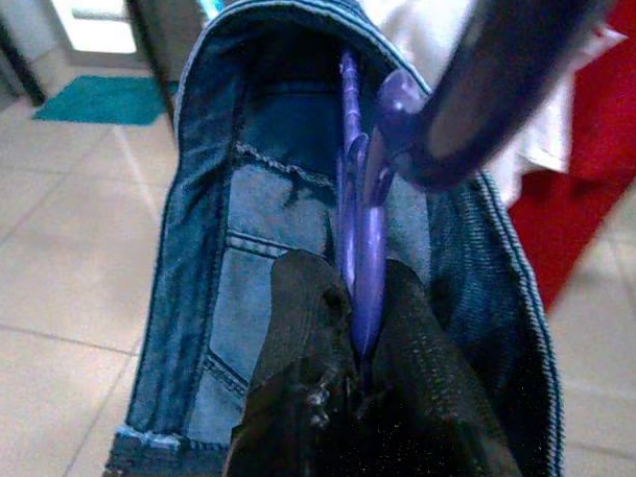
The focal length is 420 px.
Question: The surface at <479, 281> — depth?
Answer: That's 10.6 cm.

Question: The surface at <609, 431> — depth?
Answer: That's 74.6 cm.

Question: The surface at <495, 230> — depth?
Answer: That's 9.9 cm.

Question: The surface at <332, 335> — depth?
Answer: That's 6.6 cm.

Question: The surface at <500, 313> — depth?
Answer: That's 10.2 cm.

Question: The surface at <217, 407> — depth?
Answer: That's 17.6 cm.

